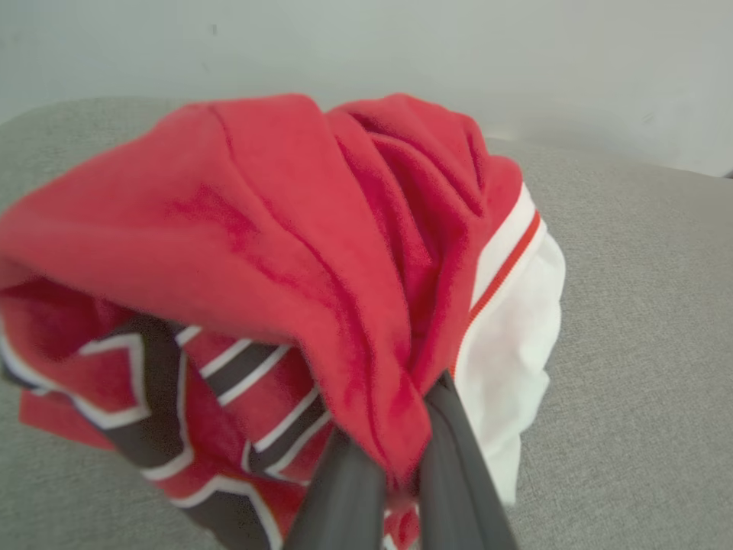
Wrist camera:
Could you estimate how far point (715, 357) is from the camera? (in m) 0.195
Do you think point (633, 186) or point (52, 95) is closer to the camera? point (633, 186)
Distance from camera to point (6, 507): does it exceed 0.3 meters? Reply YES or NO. NO
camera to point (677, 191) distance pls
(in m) 0.298
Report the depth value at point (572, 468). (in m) 0.149
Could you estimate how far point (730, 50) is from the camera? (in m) 0.434
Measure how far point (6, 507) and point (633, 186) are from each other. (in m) 0.412
